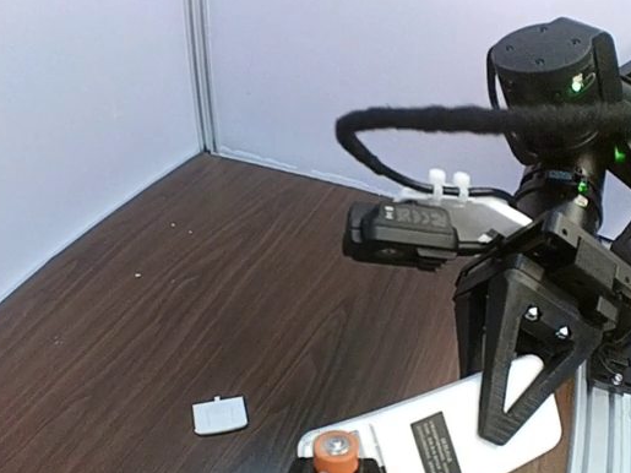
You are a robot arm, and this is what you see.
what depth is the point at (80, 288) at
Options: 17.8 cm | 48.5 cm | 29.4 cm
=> 48.5 cm
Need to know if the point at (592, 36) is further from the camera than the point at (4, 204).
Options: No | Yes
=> No
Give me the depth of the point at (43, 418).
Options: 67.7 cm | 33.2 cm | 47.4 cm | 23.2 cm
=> 33.2 cm
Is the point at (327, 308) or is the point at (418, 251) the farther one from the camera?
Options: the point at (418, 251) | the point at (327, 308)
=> the point at (327, 308)
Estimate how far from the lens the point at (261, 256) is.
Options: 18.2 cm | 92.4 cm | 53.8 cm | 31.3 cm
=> 53.8 cm
